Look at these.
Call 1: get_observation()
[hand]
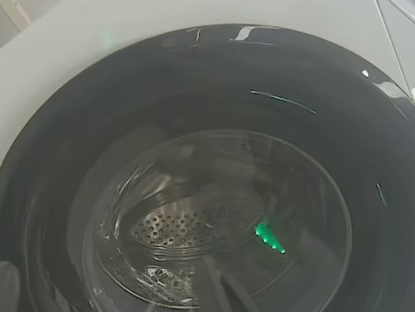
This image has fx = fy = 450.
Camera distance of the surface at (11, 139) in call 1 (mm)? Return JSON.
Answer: {"result_mm": 410}
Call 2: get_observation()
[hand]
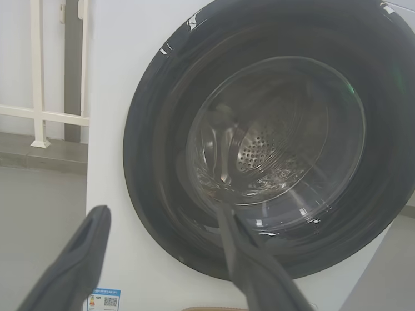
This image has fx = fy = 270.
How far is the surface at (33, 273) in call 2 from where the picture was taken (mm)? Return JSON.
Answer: {"result_mm": 624}
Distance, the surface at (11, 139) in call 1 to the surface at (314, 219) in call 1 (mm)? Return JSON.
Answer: {"result_mm": 321}
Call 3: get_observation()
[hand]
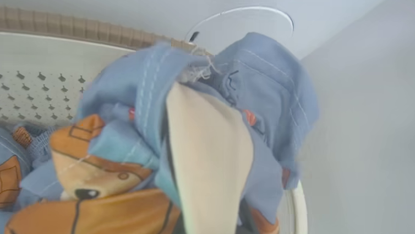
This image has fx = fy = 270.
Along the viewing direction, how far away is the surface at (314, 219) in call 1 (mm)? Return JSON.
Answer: {"result_mm": 500}
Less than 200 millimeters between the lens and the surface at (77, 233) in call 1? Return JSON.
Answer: {"result": false}
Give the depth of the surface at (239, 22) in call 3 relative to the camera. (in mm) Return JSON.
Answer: {"result_mm": 230}
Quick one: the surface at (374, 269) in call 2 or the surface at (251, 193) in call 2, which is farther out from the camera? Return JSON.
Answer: {"result": "surface at (374, 269) in call 2"}
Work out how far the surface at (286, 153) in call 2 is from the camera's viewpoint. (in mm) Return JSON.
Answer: {"result_mm": 505}
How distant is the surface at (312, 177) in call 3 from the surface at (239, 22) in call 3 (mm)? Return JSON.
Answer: {"result_mm": 254}
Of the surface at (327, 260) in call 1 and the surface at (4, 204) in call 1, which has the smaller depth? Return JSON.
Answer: {"result": "surface at (4, 204) in call 1"}
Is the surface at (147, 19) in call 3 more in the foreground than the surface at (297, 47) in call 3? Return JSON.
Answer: {"result": true}
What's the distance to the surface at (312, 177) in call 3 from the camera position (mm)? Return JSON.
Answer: {"result_mm": 377}
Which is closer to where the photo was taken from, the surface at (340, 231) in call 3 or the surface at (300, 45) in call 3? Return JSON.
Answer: {"result": "surface at (300, 45) in call 3"}
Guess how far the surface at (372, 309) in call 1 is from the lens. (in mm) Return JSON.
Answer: {"result_mm": 505}
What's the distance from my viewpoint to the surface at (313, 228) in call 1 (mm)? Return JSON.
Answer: {"result_mm": 507}
